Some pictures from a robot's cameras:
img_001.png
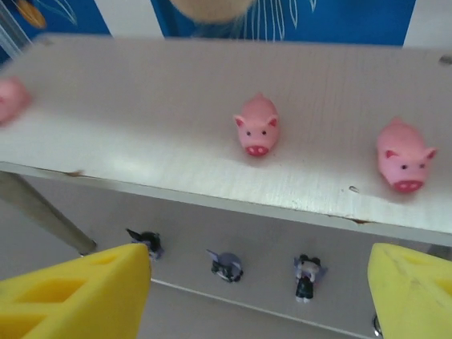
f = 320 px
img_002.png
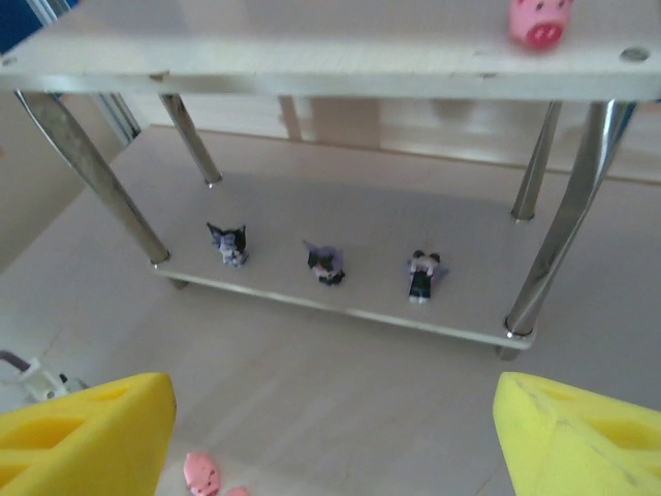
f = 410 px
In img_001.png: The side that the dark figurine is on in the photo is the right.
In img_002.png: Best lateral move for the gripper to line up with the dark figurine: left.
